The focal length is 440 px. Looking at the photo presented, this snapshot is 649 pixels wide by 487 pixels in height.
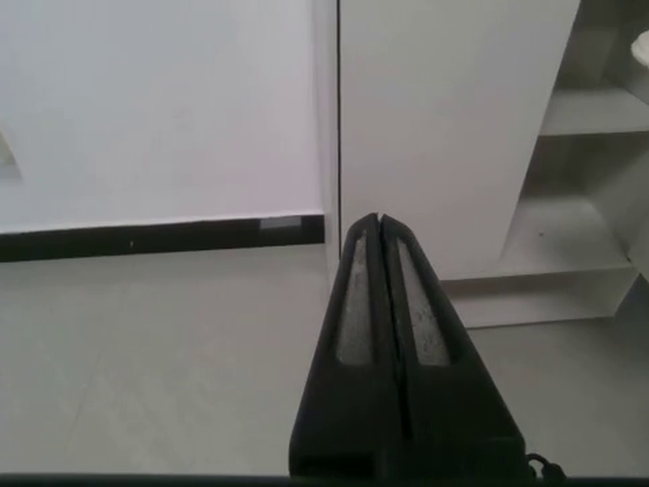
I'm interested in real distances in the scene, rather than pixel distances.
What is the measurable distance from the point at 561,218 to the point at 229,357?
70.3 cm

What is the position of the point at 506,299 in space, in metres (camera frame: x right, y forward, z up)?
(0.372, 0.886, -0.115)

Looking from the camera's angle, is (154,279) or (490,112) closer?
(490,112)

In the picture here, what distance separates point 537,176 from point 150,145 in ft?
2.64

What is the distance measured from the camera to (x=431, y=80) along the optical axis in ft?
1.72

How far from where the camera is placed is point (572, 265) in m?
0.77

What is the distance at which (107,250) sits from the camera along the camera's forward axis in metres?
0.98

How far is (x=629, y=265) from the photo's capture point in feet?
2.48

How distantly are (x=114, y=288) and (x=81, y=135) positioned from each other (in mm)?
311

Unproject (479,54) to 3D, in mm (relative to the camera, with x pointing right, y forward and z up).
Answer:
(182, 511, 222)

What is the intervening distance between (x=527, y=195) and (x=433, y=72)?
0.49 meters

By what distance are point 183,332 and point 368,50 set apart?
61.9cm

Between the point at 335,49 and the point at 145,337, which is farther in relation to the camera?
the point at 145,337

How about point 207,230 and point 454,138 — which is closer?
point 454,138

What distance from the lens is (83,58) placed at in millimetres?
757

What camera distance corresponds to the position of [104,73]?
774 millimetres

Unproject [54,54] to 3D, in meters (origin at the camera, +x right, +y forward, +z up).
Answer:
(-0.452, 0.750, 0.316)

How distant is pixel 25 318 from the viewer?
88.2cm

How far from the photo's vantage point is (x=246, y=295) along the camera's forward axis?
0.92 meters

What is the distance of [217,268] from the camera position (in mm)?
965

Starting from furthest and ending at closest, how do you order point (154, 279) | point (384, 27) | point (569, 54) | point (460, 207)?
point (154, 279) → point (569, 54) → point (460, 207) → point (384, 27)

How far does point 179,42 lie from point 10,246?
22.97 inches

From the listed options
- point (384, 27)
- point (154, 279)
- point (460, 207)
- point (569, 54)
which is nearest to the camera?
point (384, 27)
